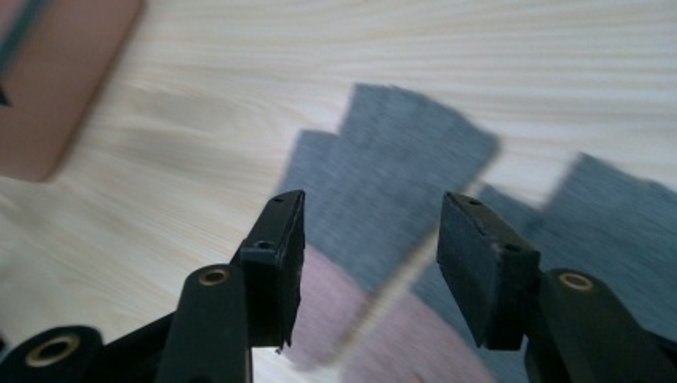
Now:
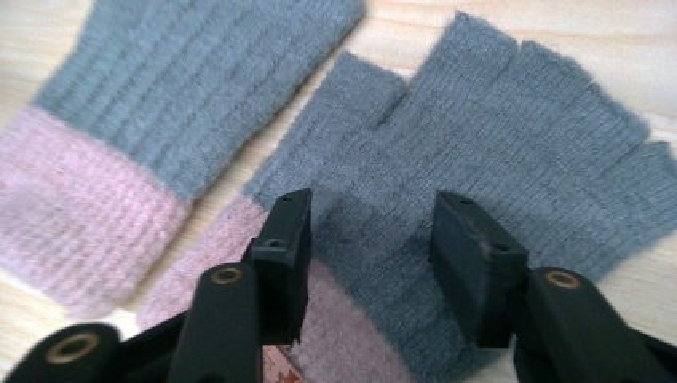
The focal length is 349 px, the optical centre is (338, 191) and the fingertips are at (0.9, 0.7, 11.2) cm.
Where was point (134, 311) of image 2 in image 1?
[336, 371]
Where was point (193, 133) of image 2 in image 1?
[375, 245]
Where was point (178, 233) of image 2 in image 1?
[364, 316]
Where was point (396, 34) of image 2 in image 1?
[526, 166]
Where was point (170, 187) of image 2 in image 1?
[357, 282]
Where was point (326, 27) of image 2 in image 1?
[468, 163]
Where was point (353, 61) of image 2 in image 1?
[492, 192]
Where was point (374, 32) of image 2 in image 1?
[506, 164]
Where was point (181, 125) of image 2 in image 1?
[365, 238]
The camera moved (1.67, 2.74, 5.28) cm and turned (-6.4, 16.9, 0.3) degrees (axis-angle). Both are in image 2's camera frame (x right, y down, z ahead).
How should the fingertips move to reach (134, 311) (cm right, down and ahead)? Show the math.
Same point in image 1: (336, 371)
Lens distortion: small
Without the rotation = (336, 371) rotated by (6.4, -16.9, -0.3) degrees = (233, 331)
Parallax in x = 233 - 134 = 99 px
Pixels from centre = 233 - 338 = -105 px
Depth = (focal length * move right - pixels from centre * move ahead) / parallax = (349 * 1.67 - (-105) * 5.28) / 99 = (582.83 - (-554.4)) / 99 = 1137.23 / 99 = 11.5 cm
Right of the camera = (x - centre x) * depth / focal length = (134 - 338) * 11.5 / 349 = -6.7 cm
Down from the camera = (y - centre y) * depth / focal length = (311 - 191) * 11.5 / 349 = 4.0 cm
From the fingertips = (right, down, depth) - fingertips = (-6.7, 4.0, 11.5) - (0.9, 0.7, 11.2) = (-7.6, 3.3, 0.3) cm
Would the fingertips close on that exact spot? no
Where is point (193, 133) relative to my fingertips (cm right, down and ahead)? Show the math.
Same point in image 1: (375, 245)
Lens distortion: small
Without the rotation = (375, 245) rotated by (6.4, -16.9, -0.3) degrees = (271, 206)
Parallax in x = 271 - 193 = 78 px
Pixels from centre = 271 - 338 = -67 px
Depth = (focal length * move right - pixels from centre * move ahead) / parallax = (349 * 1.67 - (-67) * 5.28) / 78 = (582.83 - (-353.76)) / 78 = 936.59 / 78 = 12.0 cm
Right of the camera = (x - centre x) * depth / focal length = (193 - 338) * 12.0 / 349 = -5.0 cm
Down from the camera = (y - centre y) * depth / focal length = (133 - 191) * 12.0 / 349 = -2.0 cm
From the fingertips = (right, down, depth) - fingertips = (-5.0, -2.0, 12.0) - (0.9, 0.7, 11.2) = (-5.9, -2.7, 0.8) cm
Would the fingertips close on that exact spot? no
